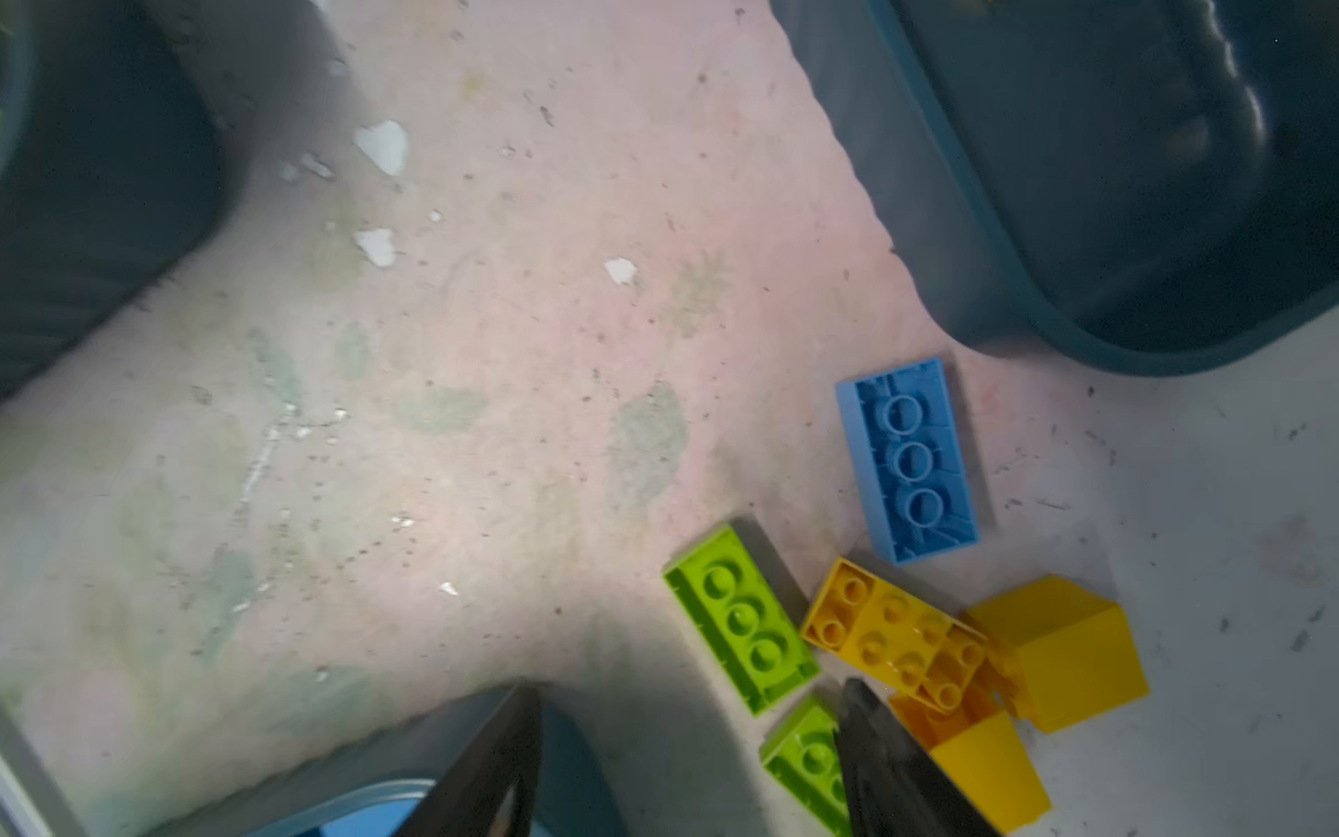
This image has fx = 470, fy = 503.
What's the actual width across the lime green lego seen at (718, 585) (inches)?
roughly 1.2 in
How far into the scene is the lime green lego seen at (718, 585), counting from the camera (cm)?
roughly 18.2 cm
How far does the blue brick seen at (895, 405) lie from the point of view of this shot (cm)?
roughly 17.2 cm
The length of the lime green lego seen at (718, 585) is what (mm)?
roughly 64 mm
